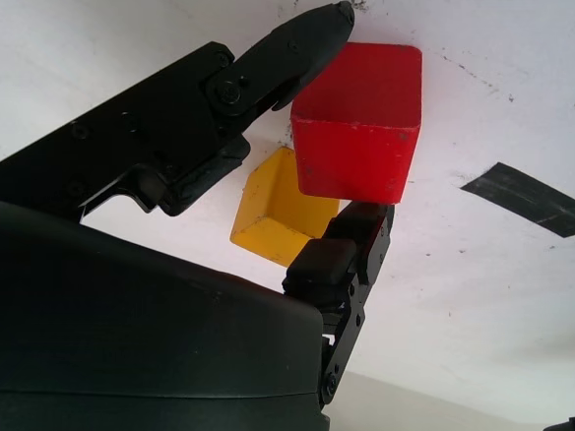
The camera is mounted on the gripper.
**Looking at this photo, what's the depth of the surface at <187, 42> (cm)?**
17.9 centimetres

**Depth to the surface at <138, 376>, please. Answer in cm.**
5.7 centimetres

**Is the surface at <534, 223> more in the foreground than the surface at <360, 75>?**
no

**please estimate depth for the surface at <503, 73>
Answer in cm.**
15.9 centimetres

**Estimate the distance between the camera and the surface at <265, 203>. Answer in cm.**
20.8 centimetres

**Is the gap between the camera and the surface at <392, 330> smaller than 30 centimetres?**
no

